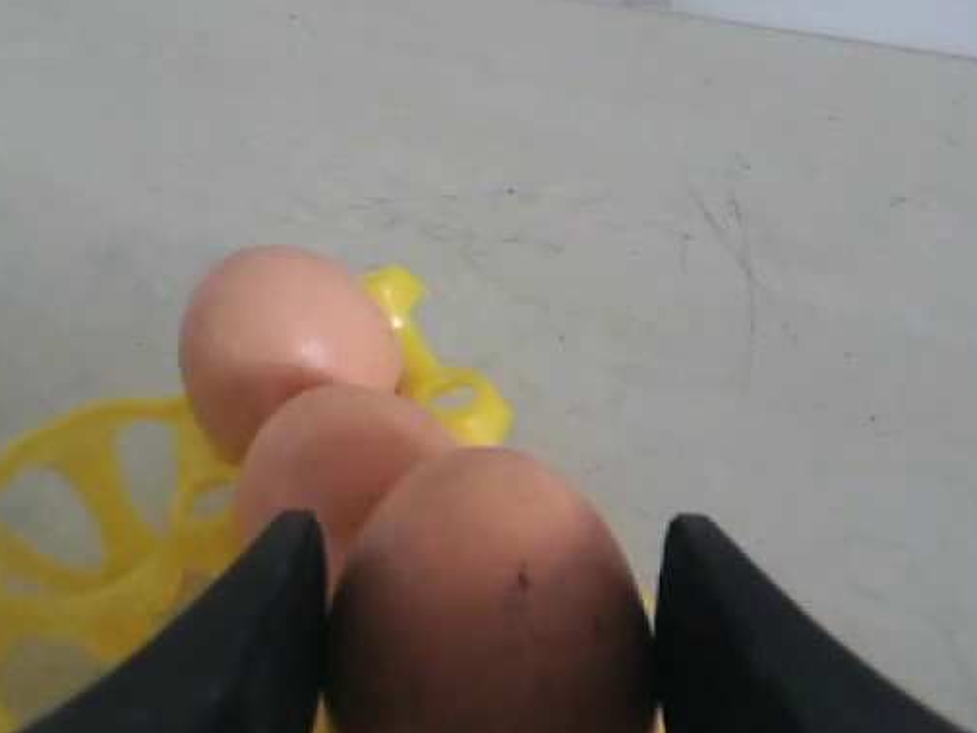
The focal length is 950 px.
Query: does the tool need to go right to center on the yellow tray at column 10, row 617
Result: no
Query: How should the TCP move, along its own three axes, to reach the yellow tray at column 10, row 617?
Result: 3.4 inches left; 1.4 inches down; 1.7 inches forward
